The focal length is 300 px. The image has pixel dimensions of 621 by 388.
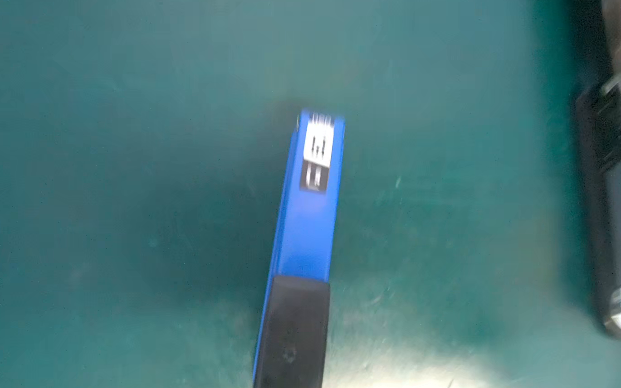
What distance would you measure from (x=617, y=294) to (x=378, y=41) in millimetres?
217

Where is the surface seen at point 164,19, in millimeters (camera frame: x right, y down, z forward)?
(-86, -95, 200)

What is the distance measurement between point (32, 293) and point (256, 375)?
149mm

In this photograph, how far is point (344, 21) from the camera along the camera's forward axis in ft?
0.673

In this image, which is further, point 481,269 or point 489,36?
point 489,36

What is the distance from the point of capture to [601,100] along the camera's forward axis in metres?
0.187

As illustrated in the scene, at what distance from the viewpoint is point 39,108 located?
189 millimetres

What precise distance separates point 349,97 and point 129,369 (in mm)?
197

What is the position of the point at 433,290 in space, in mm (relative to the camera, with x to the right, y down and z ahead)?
(77, 57, 181)

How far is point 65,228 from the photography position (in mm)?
178

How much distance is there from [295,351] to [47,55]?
0.692 feet

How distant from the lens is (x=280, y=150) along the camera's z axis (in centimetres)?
19.1

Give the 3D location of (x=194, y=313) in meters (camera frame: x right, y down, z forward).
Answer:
(-0.067, 0.066, 0.174)

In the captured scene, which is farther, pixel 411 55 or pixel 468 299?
pixel 411 55

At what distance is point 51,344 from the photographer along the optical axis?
6.63 inches

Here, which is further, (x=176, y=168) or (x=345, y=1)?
(x=345, y=1)

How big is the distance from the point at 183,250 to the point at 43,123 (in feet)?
0.340

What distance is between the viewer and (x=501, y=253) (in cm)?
18.6

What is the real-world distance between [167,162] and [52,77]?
79mm

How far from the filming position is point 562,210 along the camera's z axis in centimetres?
19.2

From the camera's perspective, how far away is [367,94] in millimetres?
198
